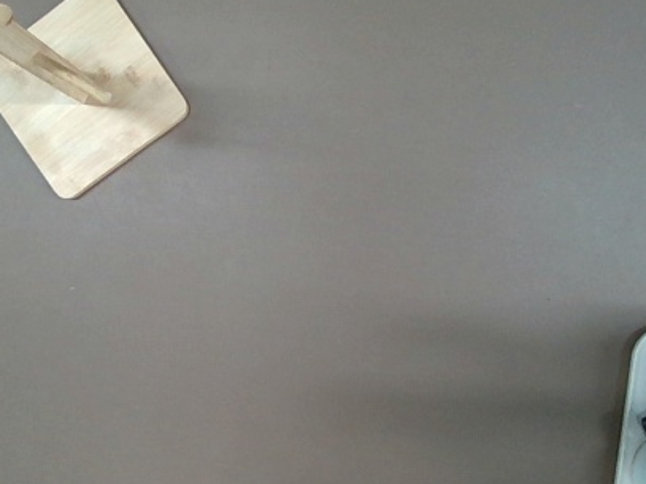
Where along the depth axis is the point at column 446, row 221, counting from the camera?
24.8 inches

Where along the depth axis is the point at column 384, row 368, counting from the camera?
24.7 inches

Where along the depth axis is the point at column 148, row 118, counting from the camera?
24.1 inches

Where along the depth axis is the point at column 491, row 146, counting from the camera?
24.9 inches

Where along the depth axis is the point at column 256, row 72, counting from the camera?
24.5 inches

